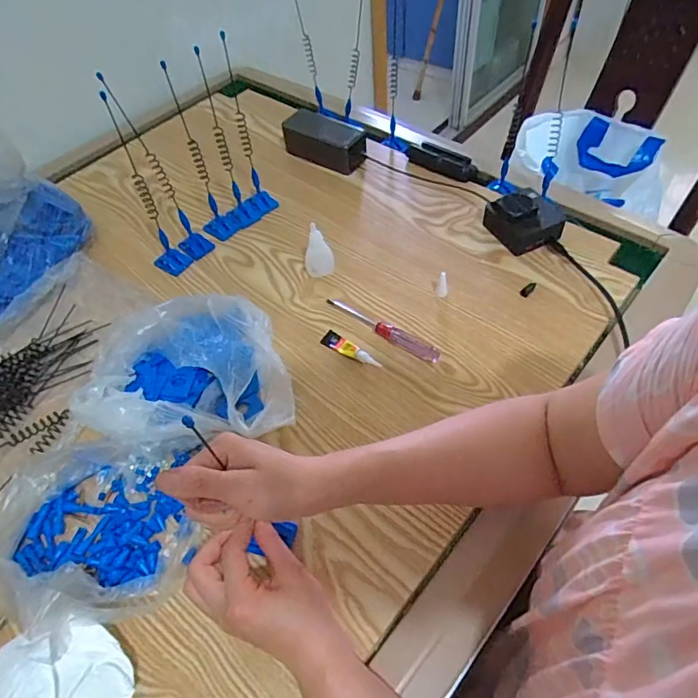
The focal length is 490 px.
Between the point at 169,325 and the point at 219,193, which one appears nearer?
the point at 169,325

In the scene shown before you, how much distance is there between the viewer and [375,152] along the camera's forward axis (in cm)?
78.9

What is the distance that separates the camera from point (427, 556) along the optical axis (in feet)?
1.413

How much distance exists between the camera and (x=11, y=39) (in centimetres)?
90.6

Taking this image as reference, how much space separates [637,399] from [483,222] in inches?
16.06

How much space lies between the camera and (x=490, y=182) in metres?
0.738

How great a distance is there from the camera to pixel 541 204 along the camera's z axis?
0.652 m

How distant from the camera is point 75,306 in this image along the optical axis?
63.2 cm

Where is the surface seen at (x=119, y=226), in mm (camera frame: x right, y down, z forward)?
(-346, -185, 742)

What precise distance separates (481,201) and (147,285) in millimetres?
471

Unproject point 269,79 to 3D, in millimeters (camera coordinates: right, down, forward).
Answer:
(-164, -556, 1019)

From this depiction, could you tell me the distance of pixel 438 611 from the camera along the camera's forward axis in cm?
41.7

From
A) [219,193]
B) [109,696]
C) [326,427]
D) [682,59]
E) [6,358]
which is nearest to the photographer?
[109,696]

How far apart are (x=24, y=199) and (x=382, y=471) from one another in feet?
1.959

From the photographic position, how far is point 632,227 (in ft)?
2.195

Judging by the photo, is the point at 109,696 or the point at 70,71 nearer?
the point at 109,696

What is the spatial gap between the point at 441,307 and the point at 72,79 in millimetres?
912

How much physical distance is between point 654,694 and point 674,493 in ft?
0.310

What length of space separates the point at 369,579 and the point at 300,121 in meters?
0.646

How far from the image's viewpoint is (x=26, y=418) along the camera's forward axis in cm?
54.1

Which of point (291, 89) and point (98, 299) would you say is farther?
point (291, 89)

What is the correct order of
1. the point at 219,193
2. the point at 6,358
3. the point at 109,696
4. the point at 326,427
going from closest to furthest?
the point at 109,696, the point at 326,427, the point at 6,358, the point at 219,193

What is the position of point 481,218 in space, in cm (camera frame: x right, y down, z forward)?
(18.3, -18.0, 68.1)
